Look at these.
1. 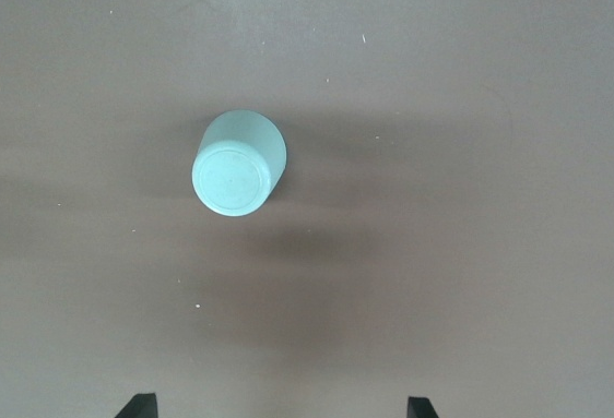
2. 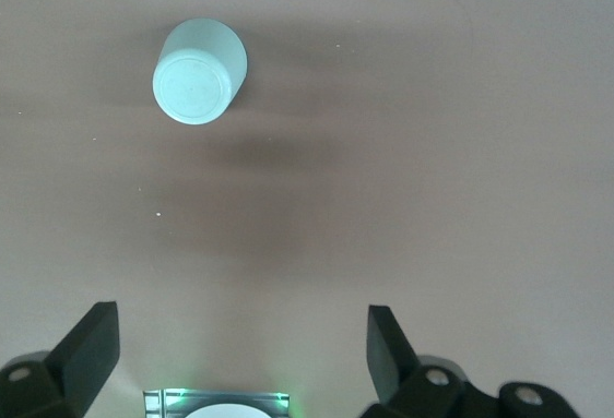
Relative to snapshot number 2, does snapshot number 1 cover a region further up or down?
up
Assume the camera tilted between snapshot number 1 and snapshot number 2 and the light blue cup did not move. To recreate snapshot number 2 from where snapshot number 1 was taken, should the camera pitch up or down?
down
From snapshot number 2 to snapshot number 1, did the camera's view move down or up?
up
